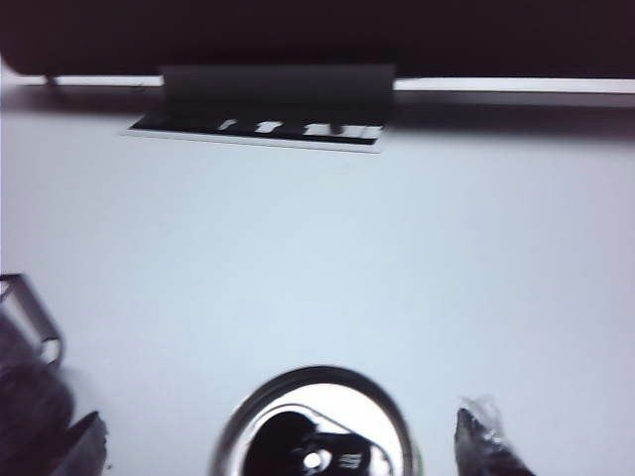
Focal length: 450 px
depth at the spot at 417,111: 560 mm
farthest of the spot at 475,178 and the spot at 53,373: the spot at 475,178
foreground pick, the spot at 602,301 vs the spot at 581,407: the spot at 581,407
distance the spot at 417,111 to the spot at 179,31: 362 mm
the spot at 179,31 depth: 649 mm
the spot at 86,208 z distance from camera: 512 mm
